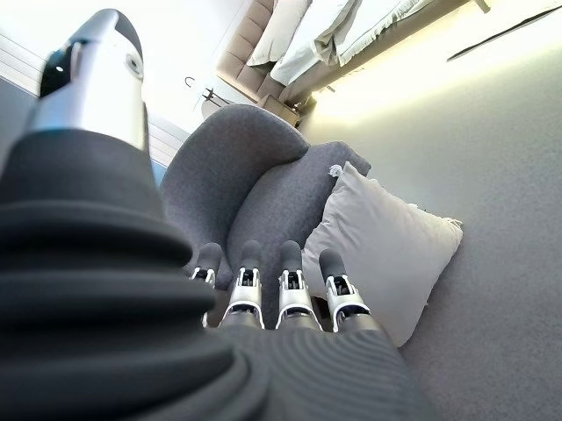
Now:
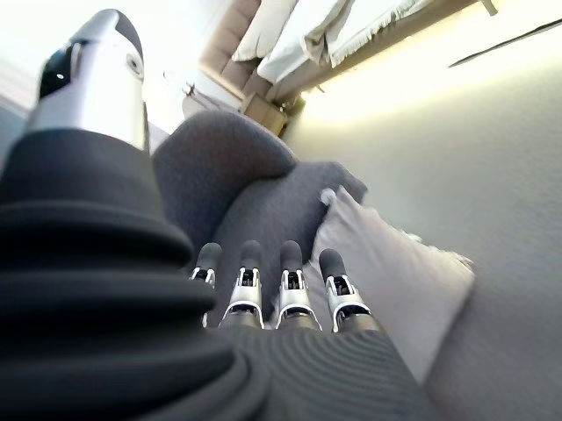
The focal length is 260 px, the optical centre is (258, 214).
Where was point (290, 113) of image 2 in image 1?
[302, 112]
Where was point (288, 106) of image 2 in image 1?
[300, 106]
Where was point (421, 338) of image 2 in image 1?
[414, 280]
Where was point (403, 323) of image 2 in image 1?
[398, 267]
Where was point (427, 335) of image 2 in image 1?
[419, 278]
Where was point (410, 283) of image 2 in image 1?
[404, 234]
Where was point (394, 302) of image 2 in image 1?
[390, 249]
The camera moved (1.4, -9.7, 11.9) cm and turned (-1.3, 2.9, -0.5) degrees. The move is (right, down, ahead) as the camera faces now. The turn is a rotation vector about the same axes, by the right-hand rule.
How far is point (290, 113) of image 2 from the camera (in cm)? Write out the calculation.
In image 1: (302, 112)
Lens distortion: small
Without the rotation = (302, 112) rotated by (1.3, -2.9, 0.5) degrees = (290, 106)
Parallax in y = 106 - 113 = -7 px, too small to triangulate
Depth ~ 198.6 cm
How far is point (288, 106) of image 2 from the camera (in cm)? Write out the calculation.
In image 1: (300, 106)
Lens distortion: small
Without the rotation = (300, 106) rotated by (1.3, -2.9, 0.5) degrees = (288, 100)
Parallax in y = 100 - 106 = -6 px, too small to triangulate
Depth ~ 197.5 cm
